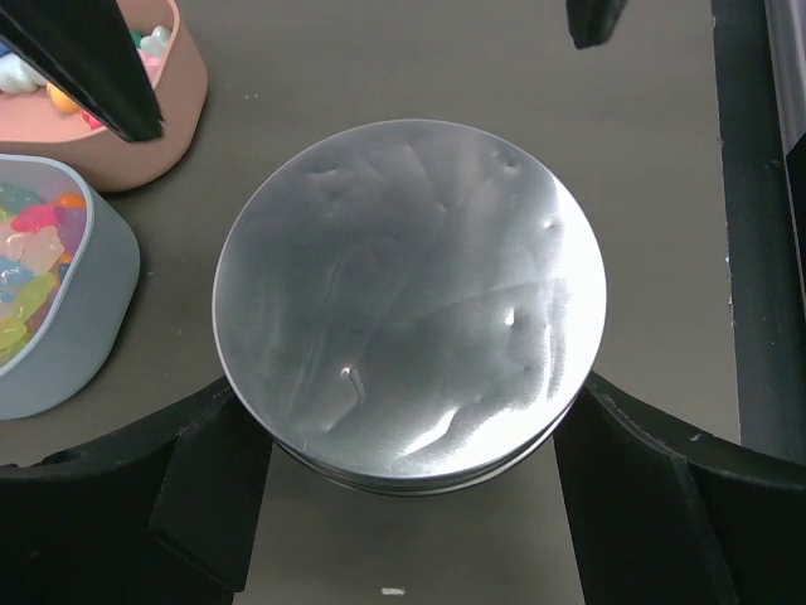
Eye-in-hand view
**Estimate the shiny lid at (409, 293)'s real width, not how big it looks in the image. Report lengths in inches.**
around 3.2 inches

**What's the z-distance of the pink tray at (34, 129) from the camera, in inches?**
around 10.2 inches

